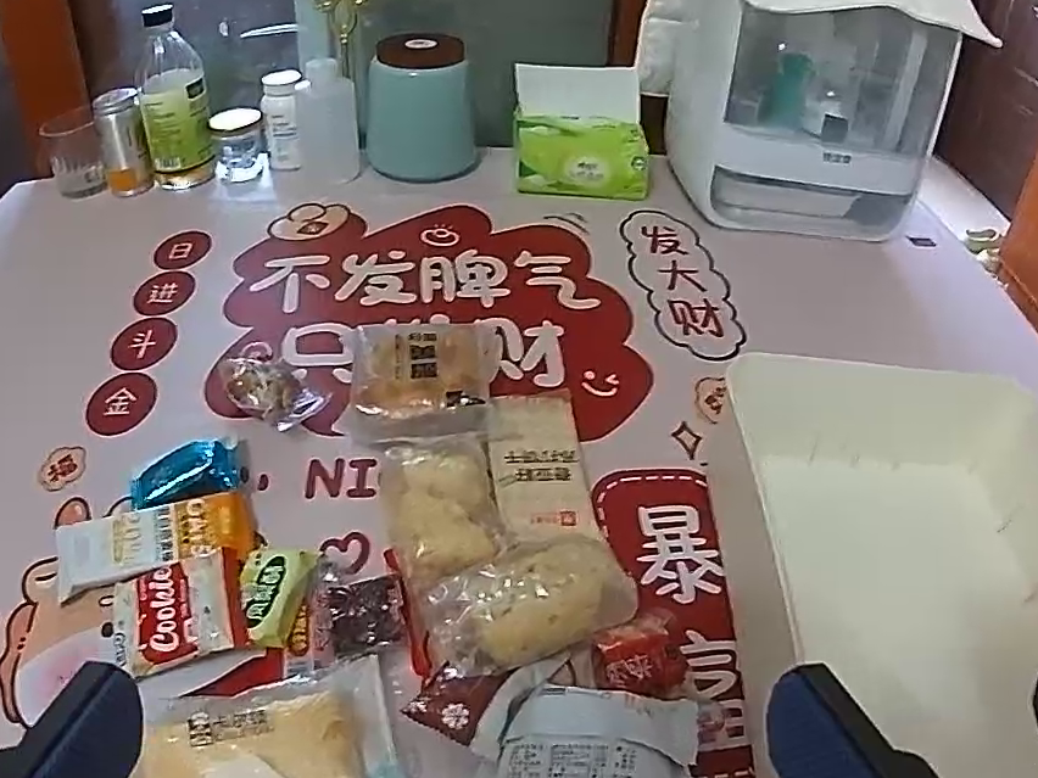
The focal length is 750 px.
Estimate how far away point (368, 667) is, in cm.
36.8
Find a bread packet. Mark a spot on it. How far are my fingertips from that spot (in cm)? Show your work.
Where the fingertips would meet: pixel (444, 654), depth: about 13.1 cm
Bread packet: pixel (528, 603), depth: about 36.0 cm
Forward = object depth - fingertip depth = 36.0 - 13.1 = 22.9 cm
Right of the fingertips: about 4.0 cm
Down from the fingertips: about 3.5 cm
Straight-line distance = sqrt(forward^2 + right^2 + down^2) = sqrt(22.9^2 + 4.0^2 + 3.5^2) = 23.5 cm
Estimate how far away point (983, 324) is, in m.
0.590
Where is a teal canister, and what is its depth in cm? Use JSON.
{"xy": [420, 91], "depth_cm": 64.2}
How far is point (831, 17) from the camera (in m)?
0.506
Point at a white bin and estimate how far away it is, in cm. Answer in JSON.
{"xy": [921, 526], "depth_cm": 42.9}
